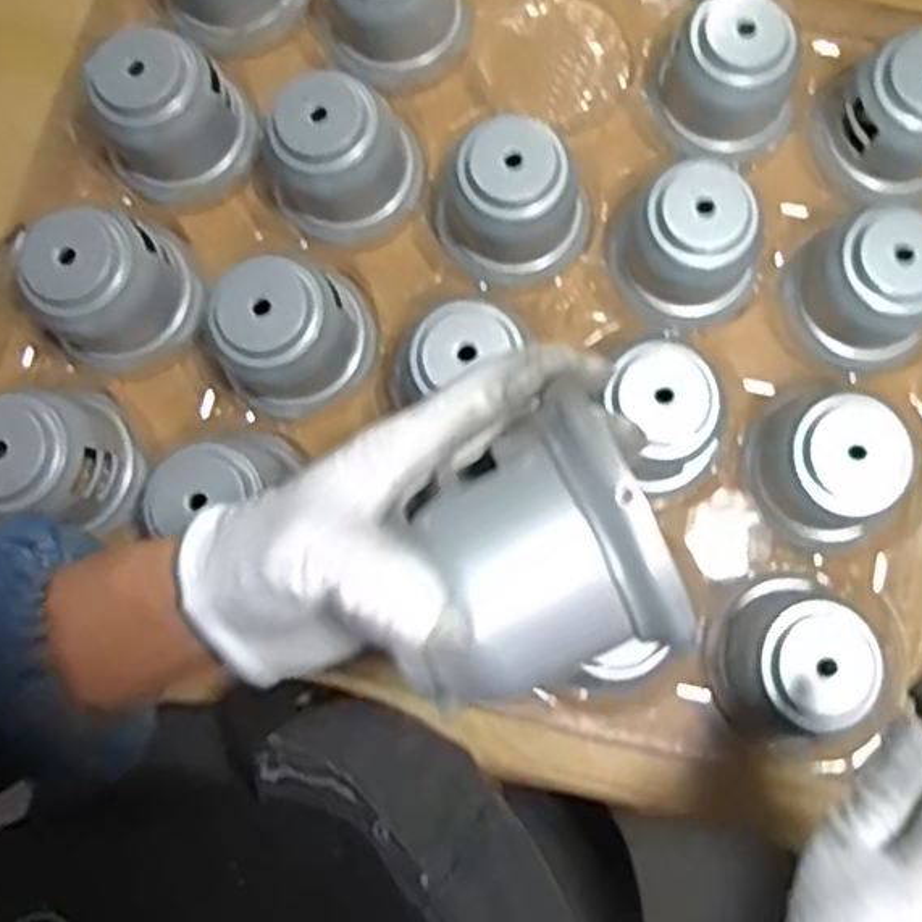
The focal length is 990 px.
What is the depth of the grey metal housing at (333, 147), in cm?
57.2
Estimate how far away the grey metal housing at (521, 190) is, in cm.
56.9
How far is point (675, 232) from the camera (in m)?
0.534
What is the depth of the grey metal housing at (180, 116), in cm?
57.5
